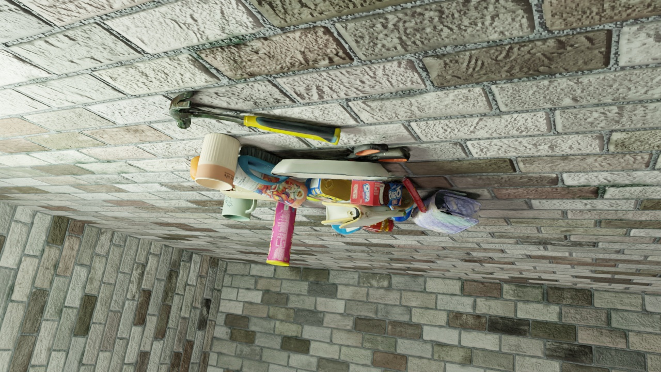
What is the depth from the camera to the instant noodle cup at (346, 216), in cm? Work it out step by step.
Edge pixels: (326, 210), (366, 210)
Physical size across the line of sight ≈ 11.4 cm
Size in the image = 366 − 326 = 40 px
Focal length ≈ 470 px
Distance = focal length × physical size ÷ size in the image = 470 × 11.4 ÷ 40 = 133.9 cm
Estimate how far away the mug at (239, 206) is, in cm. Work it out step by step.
Edge pixels: (222, 204), (255, 209)
Physical size across the line of sight ≈ 9.5 cm
Size in the image = √((255 − 222)² + (209 − 204)²) = 33 px
Distance = focal length × physical size ÷ size in the image = 470 × 9.5 ÷ 33 = 135.3 cm
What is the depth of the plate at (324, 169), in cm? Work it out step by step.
Edge pixels: (271, 170), (390, 174)
Physical size across the line of sight ≈ 26.3 cm
Size in the image = √((390 − 271)² + (174 − 170)²) = 119 px
Distance = focal length × physical size ÷ size in the image = 470 × 26.3 ÷ 119 = 103.9 cm
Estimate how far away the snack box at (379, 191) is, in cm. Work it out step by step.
Edge pixels: (350, 192), (402, 194)
Physical size across the line of sight ≈ 12.1 cm
Size in the image = √((402 − 350)² + (194 − 192)²) = 52 px
Distance = focal length × physical size ÷ size in the image = 470 × 12.1 ÷ 52 = 109.4 cm
